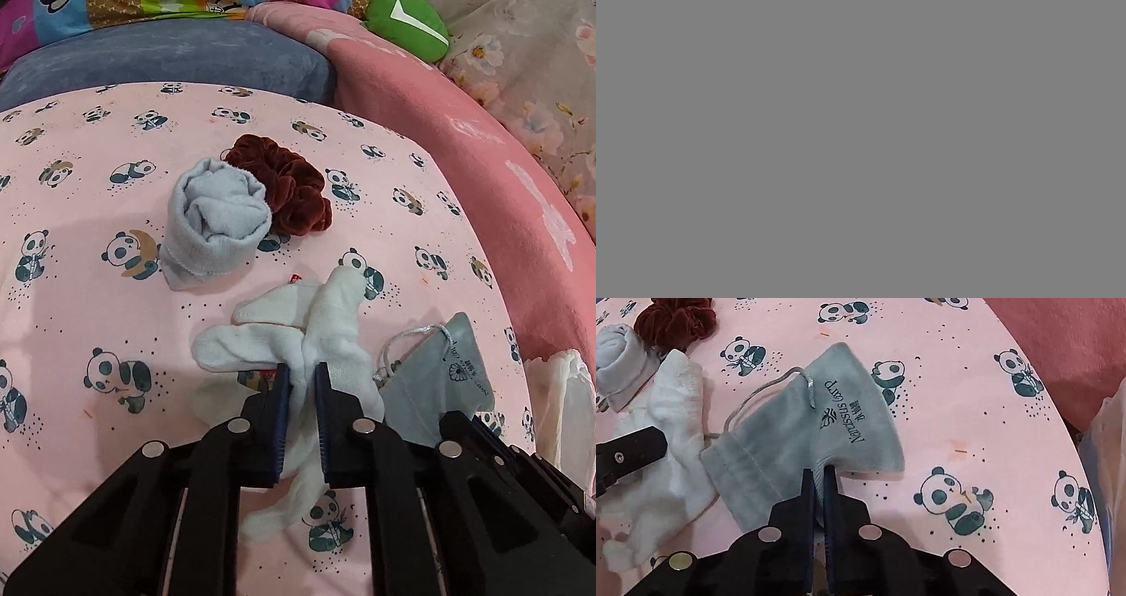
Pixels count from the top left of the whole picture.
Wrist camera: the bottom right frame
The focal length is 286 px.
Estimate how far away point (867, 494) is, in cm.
12.0
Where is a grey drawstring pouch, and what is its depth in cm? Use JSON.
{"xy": [817, 414], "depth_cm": 13.6}
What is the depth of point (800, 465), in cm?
12.7
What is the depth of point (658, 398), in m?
0.14
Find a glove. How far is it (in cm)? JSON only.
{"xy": [675, 432], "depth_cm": 13.7}
